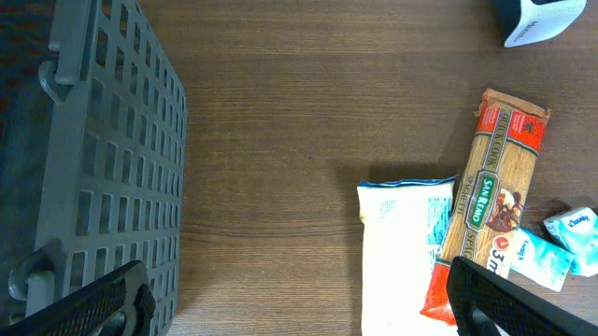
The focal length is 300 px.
Q: The San Remo spaghetti packet at x=511, y=121: nearer than 70 cm to the end effector's fingertips?
A: yes
